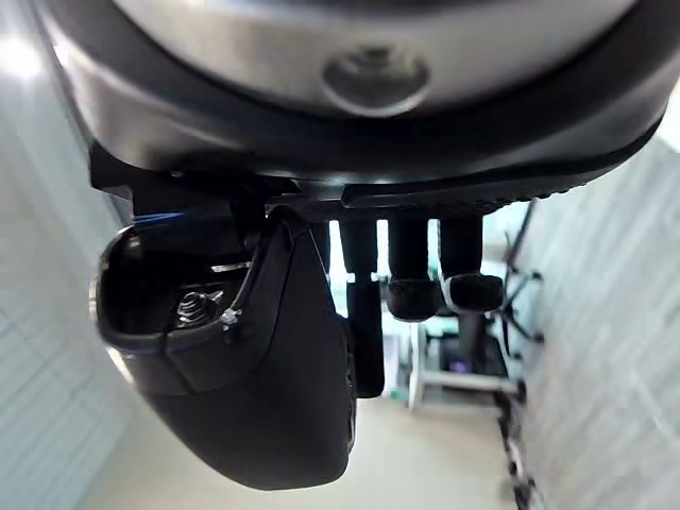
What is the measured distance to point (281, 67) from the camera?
0.144 feet

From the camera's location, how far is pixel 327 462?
76 millimetres

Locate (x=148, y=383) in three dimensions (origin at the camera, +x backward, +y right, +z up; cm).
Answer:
(-5.2, -3.2, -2.0)

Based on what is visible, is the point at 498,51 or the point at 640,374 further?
the point at 640,374

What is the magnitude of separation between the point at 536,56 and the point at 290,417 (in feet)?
0.242

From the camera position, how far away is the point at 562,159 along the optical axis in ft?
0.203

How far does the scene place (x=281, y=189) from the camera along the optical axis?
65mm

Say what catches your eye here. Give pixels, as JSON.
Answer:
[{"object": "dark-framed stand", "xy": [469, 351]}]

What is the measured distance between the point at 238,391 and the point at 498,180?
0.061 metres

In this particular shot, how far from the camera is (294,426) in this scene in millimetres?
65

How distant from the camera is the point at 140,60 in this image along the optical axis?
0.143 feet

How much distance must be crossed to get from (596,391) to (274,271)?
162.4 cm

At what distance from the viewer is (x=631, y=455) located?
40.47 inches

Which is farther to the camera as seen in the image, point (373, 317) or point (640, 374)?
point (640, 374)

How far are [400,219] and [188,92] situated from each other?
5.8 cm

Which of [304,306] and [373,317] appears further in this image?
[373,317]

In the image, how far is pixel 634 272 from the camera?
1.117 meters

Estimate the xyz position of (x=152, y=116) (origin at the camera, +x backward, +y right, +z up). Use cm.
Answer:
(-4.7, -2.9, 2.1)
